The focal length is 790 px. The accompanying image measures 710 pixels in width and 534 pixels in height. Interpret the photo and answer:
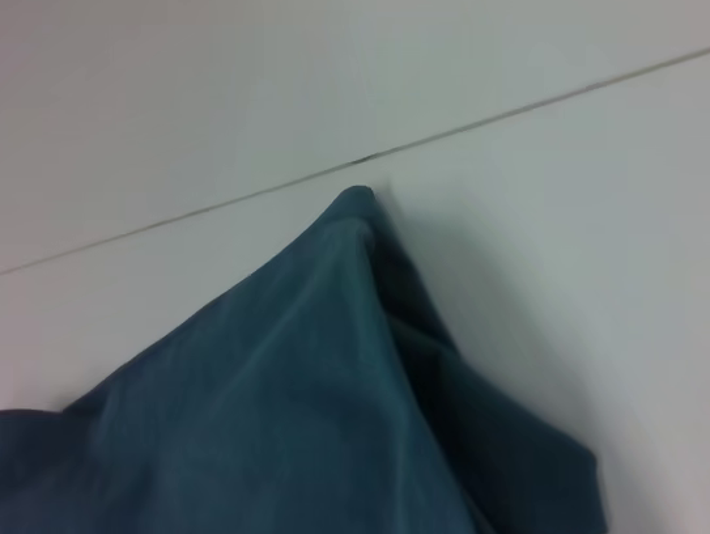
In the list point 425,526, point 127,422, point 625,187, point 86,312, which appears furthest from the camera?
point 86,312

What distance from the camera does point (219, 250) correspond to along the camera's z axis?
0.423 meters

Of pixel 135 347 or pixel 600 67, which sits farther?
pixel 135 347

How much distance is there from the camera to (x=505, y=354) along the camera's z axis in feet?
1.024

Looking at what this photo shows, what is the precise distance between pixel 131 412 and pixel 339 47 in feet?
0.719

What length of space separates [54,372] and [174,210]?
0.370 ft

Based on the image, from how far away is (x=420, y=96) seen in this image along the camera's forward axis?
1.277 ft

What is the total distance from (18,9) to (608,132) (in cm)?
52.6

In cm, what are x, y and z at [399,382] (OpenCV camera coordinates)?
(1.6, 4.1, 28.1)

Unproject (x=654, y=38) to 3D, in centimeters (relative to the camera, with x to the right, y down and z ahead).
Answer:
(12.6, -9.6, 33.1)

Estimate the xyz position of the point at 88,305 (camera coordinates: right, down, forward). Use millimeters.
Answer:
(-152, 22, 463)

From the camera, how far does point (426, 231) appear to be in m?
0.356

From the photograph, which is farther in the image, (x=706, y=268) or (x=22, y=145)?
(x=22, y=145)

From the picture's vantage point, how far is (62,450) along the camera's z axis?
398 millimetres

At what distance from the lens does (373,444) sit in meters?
0.279

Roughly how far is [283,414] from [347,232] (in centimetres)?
8.5

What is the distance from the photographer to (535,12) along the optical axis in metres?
0.370

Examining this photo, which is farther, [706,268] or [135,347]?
[135,347]

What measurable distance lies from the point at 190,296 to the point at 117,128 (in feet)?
0.514

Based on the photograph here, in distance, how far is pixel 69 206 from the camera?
1.679ft

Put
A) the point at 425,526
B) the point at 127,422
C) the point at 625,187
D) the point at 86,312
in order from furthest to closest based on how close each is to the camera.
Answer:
the point at 86,312, the point at 127,422, the point at 625,187, the point at 425,526

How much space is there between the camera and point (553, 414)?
292mm

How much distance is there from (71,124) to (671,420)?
0.436 m
